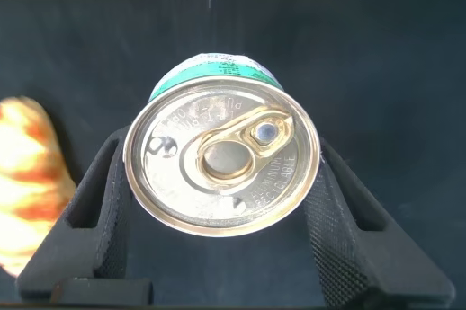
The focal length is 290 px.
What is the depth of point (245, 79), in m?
0.095
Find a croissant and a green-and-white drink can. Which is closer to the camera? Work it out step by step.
Croissant: pixel (13, 193), depth ≈ 18.9 cm
Green-and-white drink can: pixel (222, 163), depth ≈ 11.0 cm
Depths: 11.0 < 18.9
Closer to the camera: green-and-white drink can
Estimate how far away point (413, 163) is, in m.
0.194
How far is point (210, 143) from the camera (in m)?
0.103
